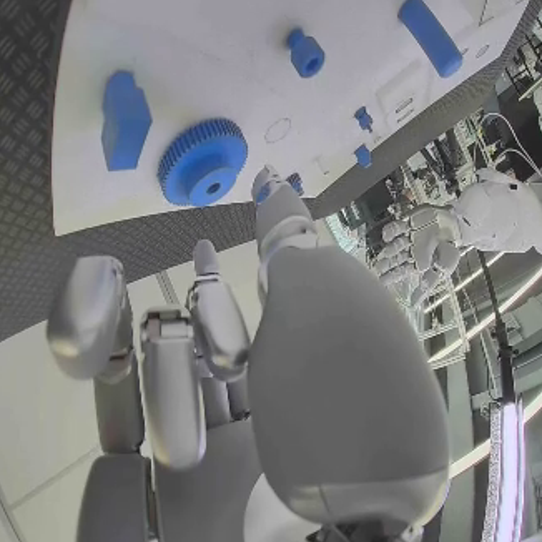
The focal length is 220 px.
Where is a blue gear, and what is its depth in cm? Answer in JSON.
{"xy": [205, 160], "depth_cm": 11.7}
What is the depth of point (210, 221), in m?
0.252
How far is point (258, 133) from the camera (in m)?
0.147
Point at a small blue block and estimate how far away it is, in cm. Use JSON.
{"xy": [127, 115], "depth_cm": 5.5}
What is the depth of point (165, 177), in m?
0.113
